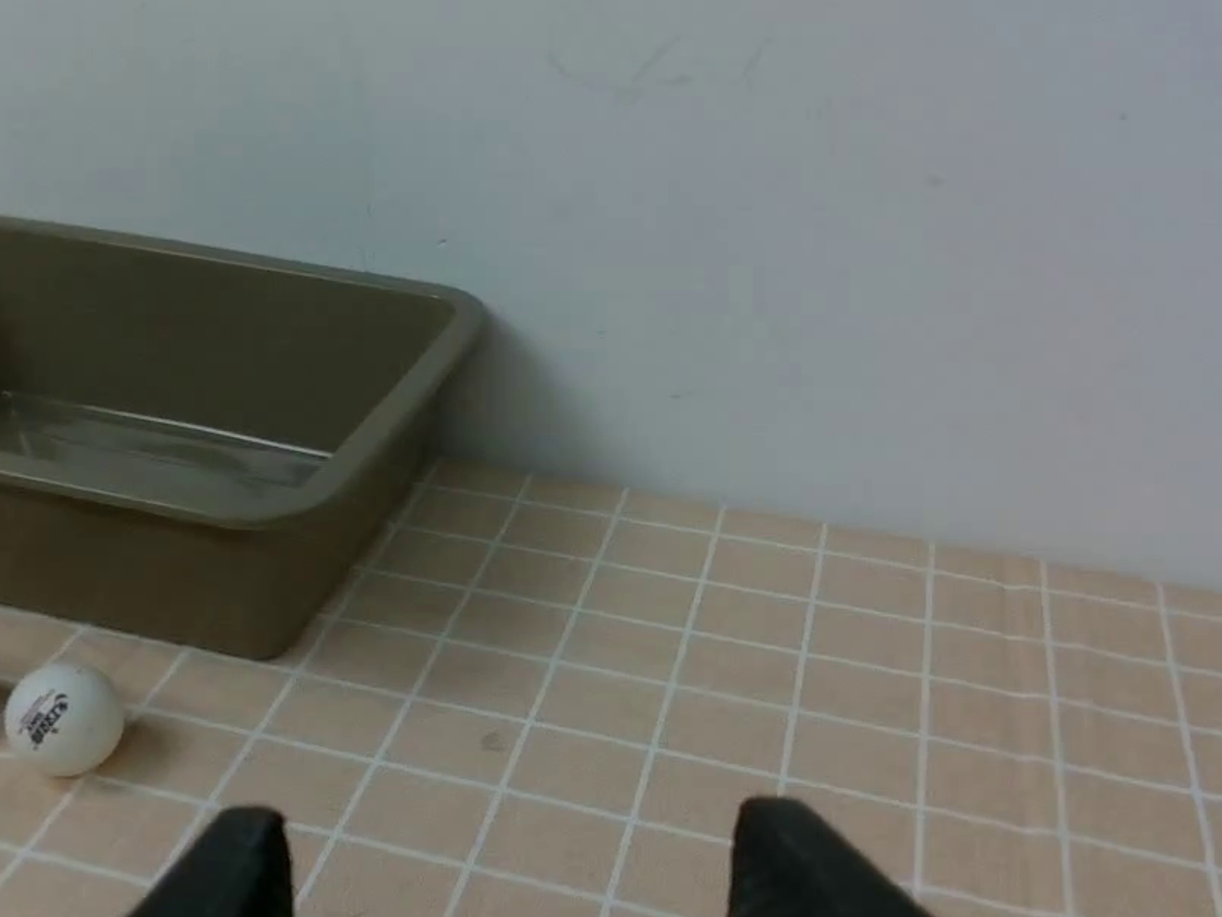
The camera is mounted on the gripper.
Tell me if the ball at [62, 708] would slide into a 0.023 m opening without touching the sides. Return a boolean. False
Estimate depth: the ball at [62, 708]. The scene depth at the ball at [62, 708] is 0.481 m.
